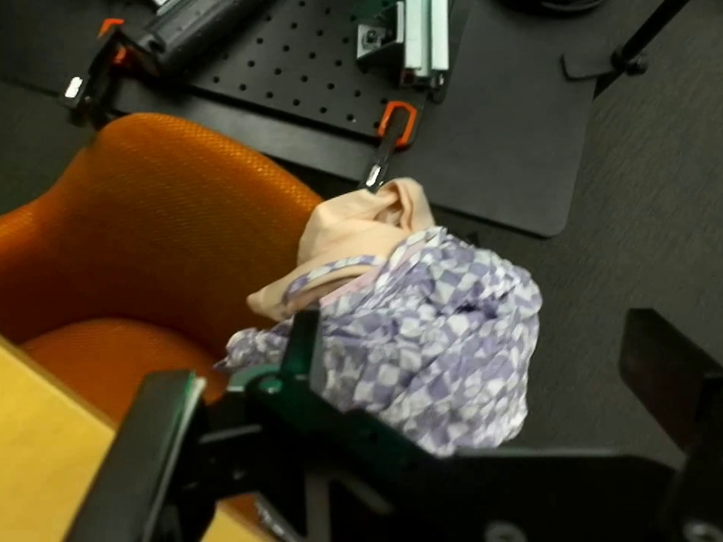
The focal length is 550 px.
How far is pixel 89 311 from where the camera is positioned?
0.752 meters

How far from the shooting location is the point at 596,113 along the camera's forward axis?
1.412m

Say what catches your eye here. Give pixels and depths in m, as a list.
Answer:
- orange chair (182,225): 0.536 m

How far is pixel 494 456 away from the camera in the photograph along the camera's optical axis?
0.315 ft

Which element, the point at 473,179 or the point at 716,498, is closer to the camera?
the point at 716,498

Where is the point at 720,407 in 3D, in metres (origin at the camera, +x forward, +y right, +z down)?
(0.102, 0.067, 0.026)

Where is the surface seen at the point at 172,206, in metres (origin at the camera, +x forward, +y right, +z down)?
(0.521, -0.175, -0.060)

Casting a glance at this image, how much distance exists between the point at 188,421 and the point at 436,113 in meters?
0.472

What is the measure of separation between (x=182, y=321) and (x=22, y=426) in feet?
0.920

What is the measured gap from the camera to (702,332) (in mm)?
1298

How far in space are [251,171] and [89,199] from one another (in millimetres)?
188

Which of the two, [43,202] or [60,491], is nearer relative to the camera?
[60,491]

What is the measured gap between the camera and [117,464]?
91mm

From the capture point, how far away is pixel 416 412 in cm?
37.7

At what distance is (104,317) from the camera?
2.542 ft

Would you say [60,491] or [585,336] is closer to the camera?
[60,491]

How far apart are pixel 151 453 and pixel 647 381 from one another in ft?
0.403

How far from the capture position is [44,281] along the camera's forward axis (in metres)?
0.650
